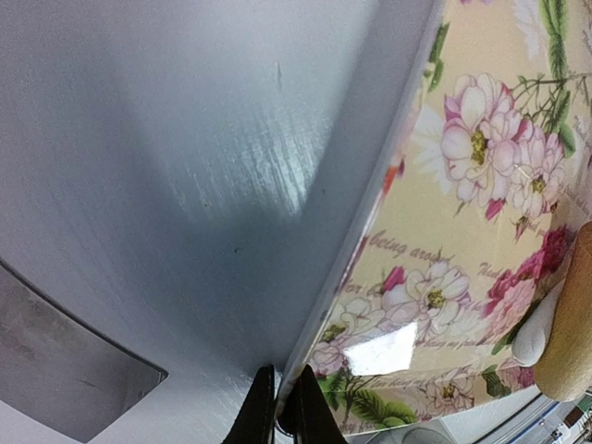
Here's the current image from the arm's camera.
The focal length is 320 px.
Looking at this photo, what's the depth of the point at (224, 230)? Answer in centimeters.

The point at (224, 230) lies at roughly 7.1 centimetres from the camera.

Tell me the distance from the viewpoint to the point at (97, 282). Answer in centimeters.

Relative to the camera, the point at (97, 282) sits at a depth of 6.8 centimetres.

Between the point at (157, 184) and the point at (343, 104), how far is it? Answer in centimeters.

As the crow flies, the point at (343, 104) to the point at (157, 184) is 4.4 centimetres.

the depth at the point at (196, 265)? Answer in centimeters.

The point at (196, 265) has a depth from the camera of 7.3 centimetres.

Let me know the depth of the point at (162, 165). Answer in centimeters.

The camera depth at the point at (162, 165) is 6.2 centimetres.

